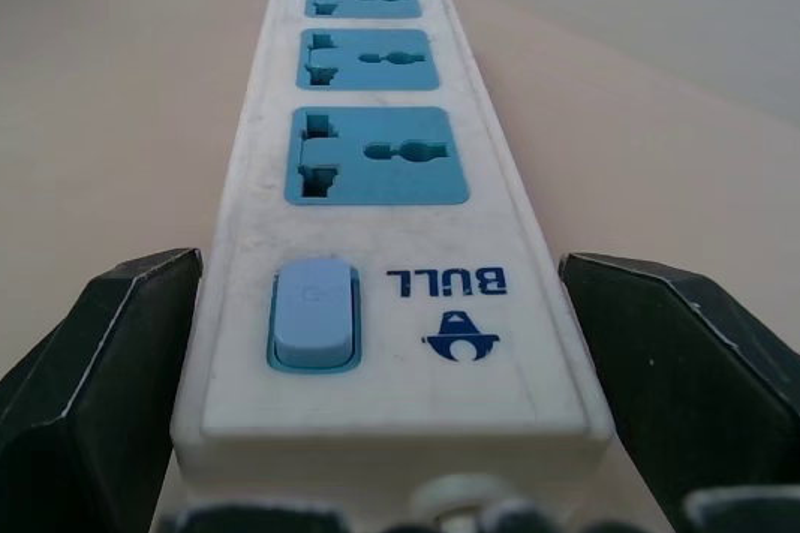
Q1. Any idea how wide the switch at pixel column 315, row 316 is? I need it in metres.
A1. Probably around 0.011 metres.

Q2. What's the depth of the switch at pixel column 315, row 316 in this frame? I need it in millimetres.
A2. The camera is 77 millimetres from the switch at pixel column 315, row 316.

